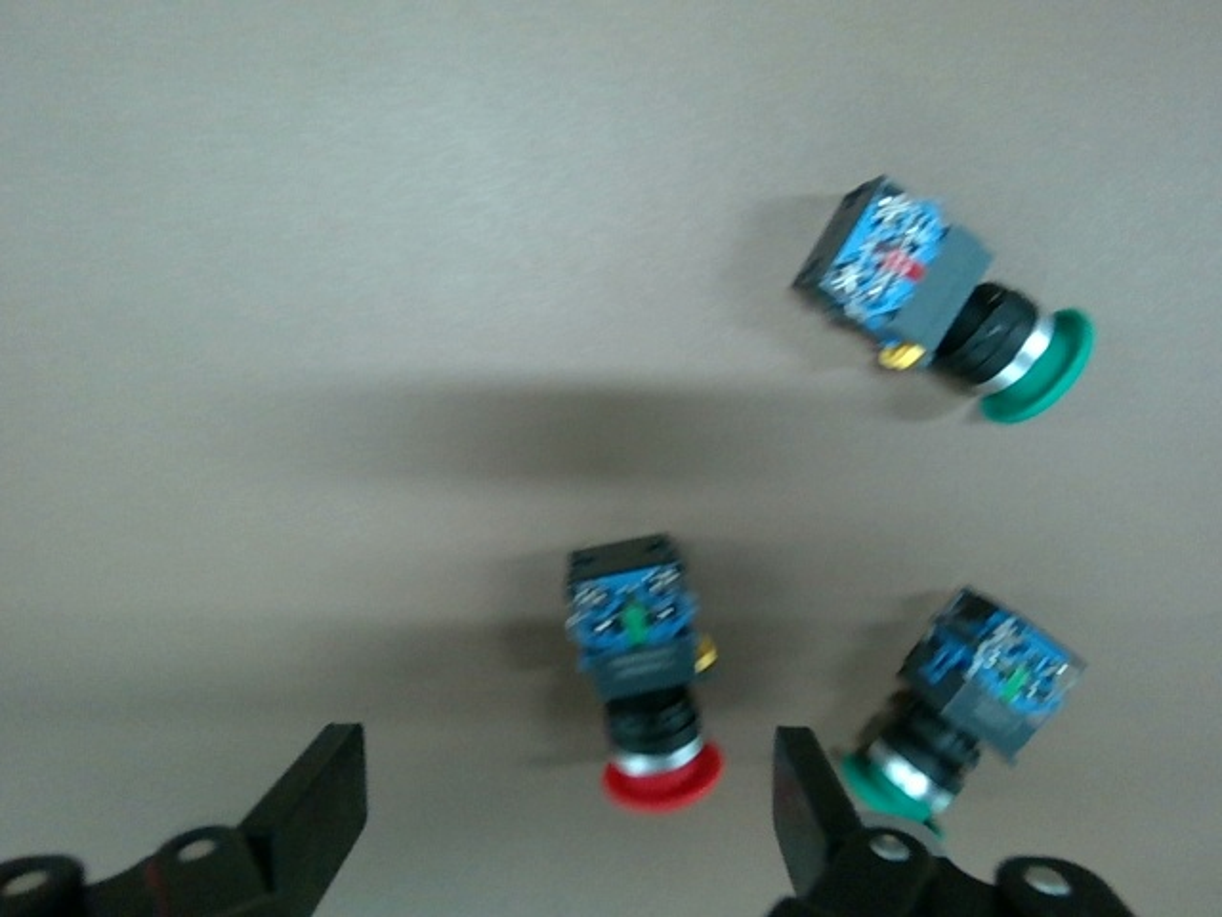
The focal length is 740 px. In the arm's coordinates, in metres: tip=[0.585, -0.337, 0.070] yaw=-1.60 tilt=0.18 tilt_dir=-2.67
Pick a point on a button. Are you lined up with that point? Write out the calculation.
Button: pixel (642, 671)
Spot straight below the gripper: (563, 601)
Offset right in the image ~ 0.022 m
Offset up in the image ~ -0.010 m
Image right, in the arm's axes = (cos(yaw), sin(yaw)) = (cos(-1.60), sin(-1.60)) = (-0.029, -1.000)
Image up, in the arm's axes = (-sin(yaw), cos(yaw)) = (1.000, -0.029)
Move = offset right * image right + offset up * image up = 0.022 * (-0.029, -1.000) + (-0.010) * (1.000, -0.029) = (-0.011, -0.022) m
Goal = tip + move = (0.585, -0.337) + (-0.011, -0.022) = (0.574, -0.359) m
Length of the move = sqrt((-0.011)**2 + (-0.022)**2) = 0.025 m
Lined up (within 0.02 m)? 0.025 >= 0.02, so no
